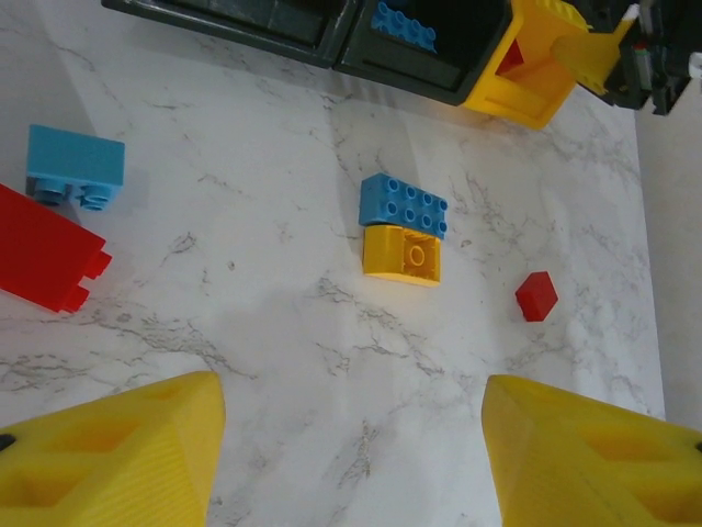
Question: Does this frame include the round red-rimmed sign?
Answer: No

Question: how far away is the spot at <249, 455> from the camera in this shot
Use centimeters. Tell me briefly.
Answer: The depth is 22.0 cm.

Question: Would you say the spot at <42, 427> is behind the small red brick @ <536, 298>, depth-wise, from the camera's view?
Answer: No

